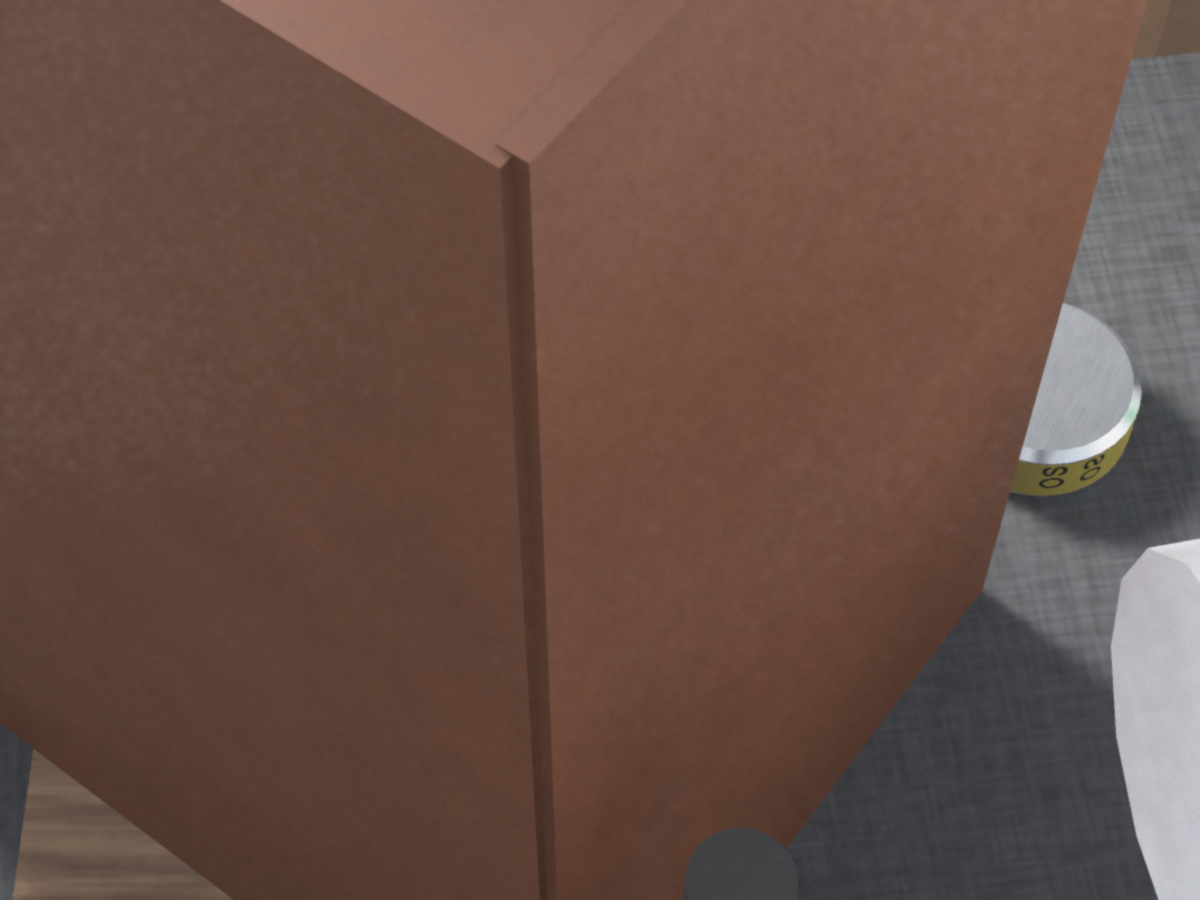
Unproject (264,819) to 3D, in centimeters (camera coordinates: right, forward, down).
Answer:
(-11.5, 84.0, 12.7)

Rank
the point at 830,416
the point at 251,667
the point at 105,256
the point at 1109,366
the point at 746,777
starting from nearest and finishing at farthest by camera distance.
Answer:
the point at 105,256 < the point at 830,416 < the point at 251,667 < the point at 746,777 < the point at 1109,366

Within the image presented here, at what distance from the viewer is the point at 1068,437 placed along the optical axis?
40.73 inches

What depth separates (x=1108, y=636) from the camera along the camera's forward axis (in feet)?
3.36

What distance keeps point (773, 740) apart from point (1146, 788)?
28.9cm

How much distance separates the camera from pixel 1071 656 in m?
1.02

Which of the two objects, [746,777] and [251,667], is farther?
[746,777]

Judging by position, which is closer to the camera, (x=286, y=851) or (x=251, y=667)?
(x=251, y=667)

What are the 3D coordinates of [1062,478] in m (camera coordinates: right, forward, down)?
(0.197, 1.043, 0.012)

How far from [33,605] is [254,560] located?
0.21m

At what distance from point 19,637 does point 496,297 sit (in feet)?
1.55

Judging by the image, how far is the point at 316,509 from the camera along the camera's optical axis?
1.944 ft

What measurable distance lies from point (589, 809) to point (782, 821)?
266 millimetres

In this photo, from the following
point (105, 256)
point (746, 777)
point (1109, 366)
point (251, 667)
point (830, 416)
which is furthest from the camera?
point (1109, 366)

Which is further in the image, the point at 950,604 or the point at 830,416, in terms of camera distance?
the point at 950,604

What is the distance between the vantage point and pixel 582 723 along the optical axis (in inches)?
24.84

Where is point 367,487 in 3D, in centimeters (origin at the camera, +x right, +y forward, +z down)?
(-5.3, 56.1, 0.9)

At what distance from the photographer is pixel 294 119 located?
0.45 meters

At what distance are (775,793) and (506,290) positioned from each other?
0.48m

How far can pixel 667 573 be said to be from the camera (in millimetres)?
623

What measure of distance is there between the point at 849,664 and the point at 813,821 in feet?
0.40

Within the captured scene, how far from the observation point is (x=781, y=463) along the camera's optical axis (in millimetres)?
658

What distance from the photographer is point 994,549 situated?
1046mm
